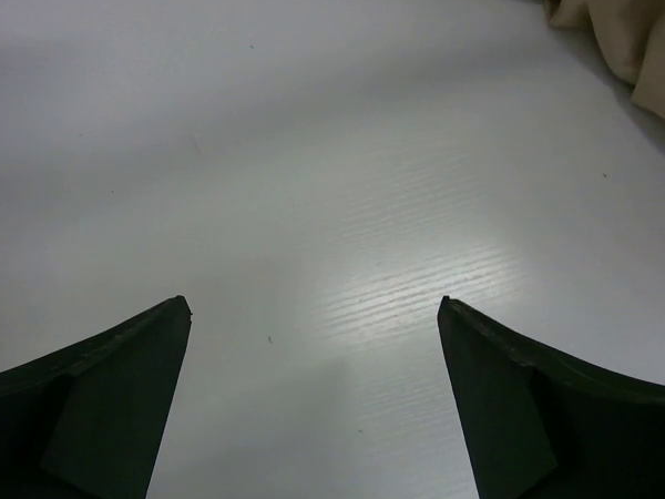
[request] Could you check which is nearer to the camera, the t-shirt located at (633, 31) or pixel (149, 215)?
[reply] Pixel (149, 215) is nearer the lens.
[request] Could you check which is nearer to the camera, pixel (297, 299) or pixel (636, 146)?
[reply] Pixel (297, 299) is nearer the lens.
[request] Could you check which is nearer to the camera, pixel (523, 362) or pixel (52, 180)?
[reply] Pixel (523, 362) is nearer the lens.
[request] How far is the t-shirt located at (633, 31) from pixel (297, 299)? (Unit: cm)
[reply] Best guess: 31.5 centimetres.
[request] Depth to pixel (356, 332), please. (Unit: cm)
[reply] It's roughly 26.4 centimetres from the lens.
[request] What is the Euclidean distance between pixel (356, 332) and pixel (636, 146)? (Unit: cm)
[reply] Somewhere around 25.8 centimetres.
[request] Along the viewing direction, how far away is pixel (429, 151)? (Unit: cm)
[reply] Looks like 30.3 centimetres.
